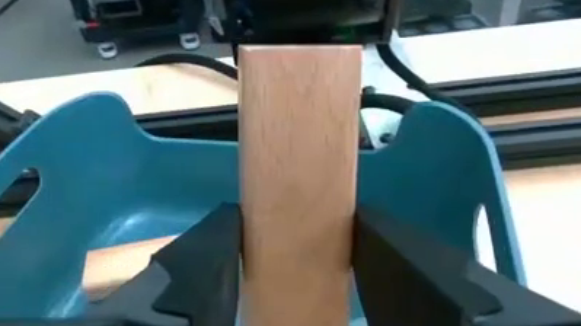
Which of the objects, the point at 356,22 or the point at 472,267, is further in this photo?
the point at 356,22

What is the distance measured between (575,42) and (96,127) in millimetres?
370

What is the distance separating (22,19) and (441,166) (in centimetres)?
325.8

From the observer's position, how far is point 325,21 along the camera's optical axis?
211 mm

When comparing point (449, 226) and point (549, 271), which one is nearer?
point (449, 226)

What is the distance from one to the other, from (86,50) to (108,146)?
94.58 inches

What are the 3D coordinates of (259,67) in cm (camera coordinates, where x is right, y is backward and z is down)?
(-0.6, -9.1, -1.9)

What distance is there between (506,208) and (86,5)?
2.461 m

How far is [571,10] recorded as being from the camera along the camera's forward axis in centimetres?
196.0

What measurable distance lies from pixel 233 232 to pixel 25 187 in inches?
9.68

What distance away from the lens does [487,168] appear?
17.2 centimetres

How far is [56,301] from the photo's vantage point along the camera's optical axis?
221 mm

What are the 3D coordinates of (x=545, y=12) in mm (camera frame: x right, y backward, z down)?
(1073, -2037, -641)

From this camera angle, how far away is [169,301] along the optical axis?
0.060 metres

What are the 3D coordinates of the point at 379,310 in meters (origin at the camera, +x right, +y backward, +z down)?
(0.016, -0.089, 0.027)

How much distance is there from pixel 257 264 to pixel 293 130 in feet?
0.097

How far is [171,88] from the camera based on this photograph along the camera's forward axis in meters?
0.392

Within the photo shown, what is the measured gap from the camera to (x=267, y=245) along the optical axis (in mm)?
99

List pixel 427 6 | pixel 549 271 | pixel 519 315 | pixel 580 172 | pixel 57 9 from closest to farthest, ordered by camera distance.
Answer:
pixel 519 315 → pixel 549 271 → pixel 580 172 → pixel 427 6 → pixel 57 9

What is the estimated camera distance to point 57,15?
280.5 cm

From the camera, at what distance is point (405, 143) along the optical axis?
215 mm

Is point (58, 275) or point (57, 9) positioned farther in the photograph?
point (57, 9)

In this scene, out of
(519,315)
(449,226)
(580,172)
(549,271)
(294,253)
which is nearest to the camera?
(519,315)
